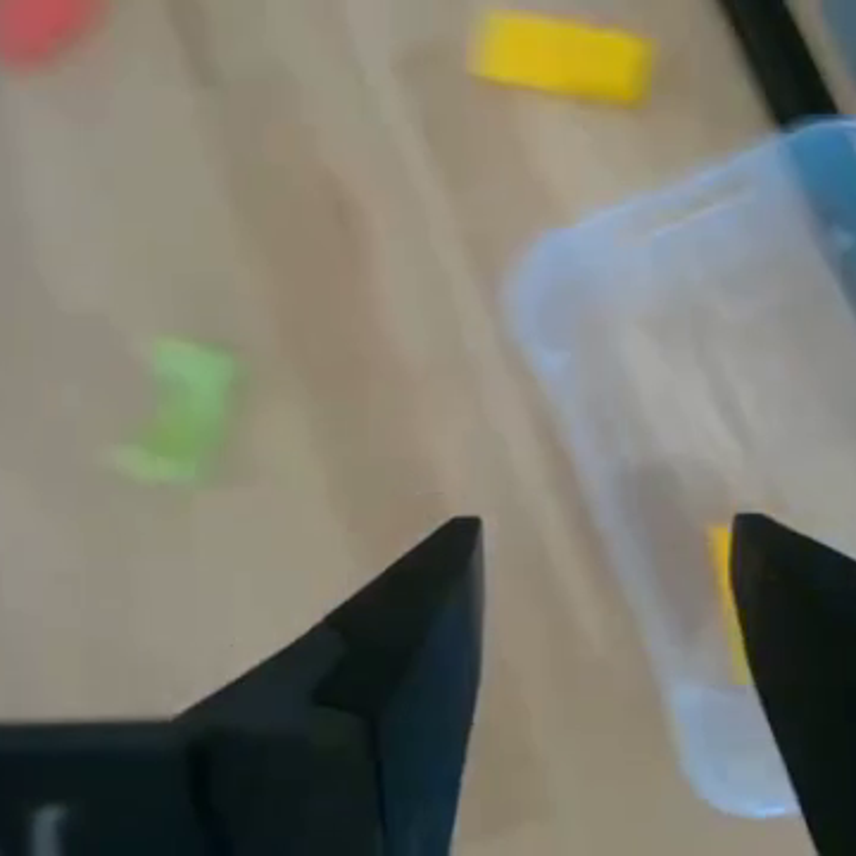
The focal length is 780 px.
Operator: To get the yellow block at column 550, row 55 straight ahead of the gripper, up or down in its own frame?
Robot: up
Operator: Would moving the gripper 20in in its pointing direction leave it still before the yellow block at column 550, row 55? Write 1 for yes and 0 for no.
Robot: 0
